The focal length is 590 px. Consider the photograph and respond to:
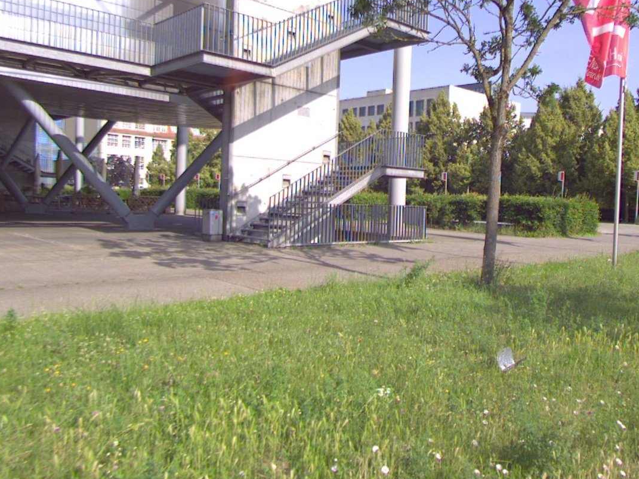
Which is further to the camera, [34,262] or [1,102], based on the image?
[1,102]

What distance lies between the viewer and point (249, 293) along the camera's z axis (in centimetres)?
840

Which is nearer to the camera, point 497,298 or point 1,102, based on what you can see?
point 497,298

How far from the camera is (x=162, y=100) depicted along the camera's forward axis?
61.0ft

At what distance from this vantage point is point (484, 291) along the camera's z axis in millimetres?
8114

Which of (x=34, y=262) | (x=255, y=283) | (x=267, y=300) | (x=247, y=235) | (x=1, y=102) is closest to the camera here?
(x=267, y=300)

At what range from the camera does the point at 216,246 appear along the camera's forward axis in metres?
15.0

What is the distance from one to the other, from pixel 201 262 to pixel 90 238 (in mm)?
5352

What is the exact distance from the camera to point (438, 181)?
63.8m

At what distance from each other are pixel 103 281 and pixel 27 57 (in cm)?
670

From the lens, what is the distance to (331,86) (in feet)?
59.2

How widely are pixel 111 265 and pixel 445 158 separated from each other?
56.6 meters

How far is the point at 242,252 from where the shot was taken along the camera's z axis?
13.7 m

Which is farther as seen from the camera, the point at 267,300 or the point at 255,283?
the point at 255,283

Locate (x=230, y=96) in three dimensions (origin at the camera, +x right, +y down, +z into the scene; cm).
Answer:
(-235, -367, 1581)

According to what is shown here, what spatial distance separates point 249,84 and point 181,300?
10366mm

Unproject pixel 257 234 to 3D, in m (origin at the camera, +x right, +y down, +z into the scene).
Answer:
(-1.71, -0.15, 16.64)

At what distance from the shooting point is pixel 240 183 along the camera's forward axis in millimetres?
16175

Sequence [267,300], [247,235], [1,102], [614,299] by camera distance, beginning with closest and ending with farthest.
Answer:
1. [267,300]
2. [614,299]
3. [247,235]
4. [1,102]

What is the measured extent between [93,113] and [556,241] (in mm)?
16965

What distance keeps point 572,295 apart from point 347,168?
10.9m

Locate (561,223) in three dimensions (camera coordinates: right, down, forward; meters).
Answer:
(9.77, -0.59, 23.23)

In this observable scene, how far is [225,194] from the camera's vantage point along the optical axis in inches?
632
